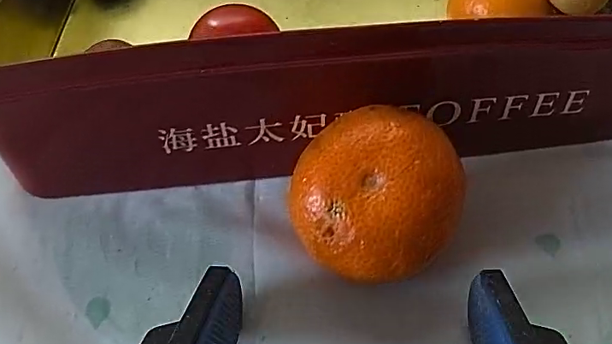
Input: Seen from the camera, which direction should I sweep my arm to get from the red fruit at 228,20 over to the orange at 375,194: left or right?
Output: Right
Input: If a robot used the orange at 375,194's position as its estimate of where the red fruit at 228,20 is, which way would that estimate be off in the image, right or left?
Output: Right
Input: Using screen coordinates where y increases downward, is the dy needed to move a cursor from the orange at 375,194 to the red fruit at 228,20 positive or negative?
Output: Negative
